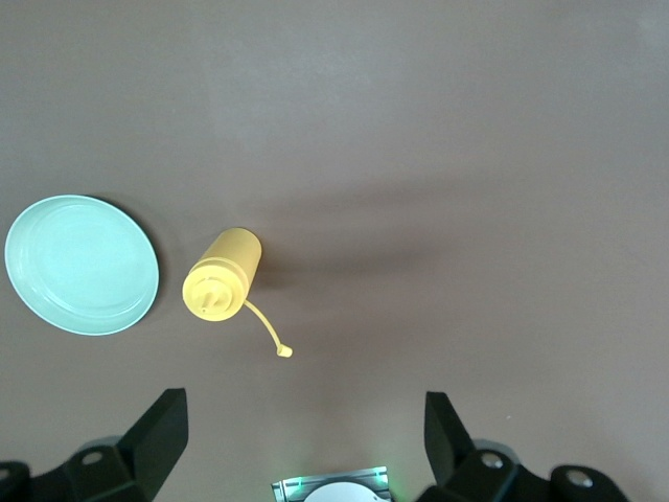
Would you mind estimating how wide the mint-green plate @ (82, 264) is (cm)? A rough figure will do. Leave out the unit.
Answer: 20
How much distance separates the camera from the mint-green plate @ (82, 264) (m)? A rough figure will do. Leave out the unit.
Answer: 0.56
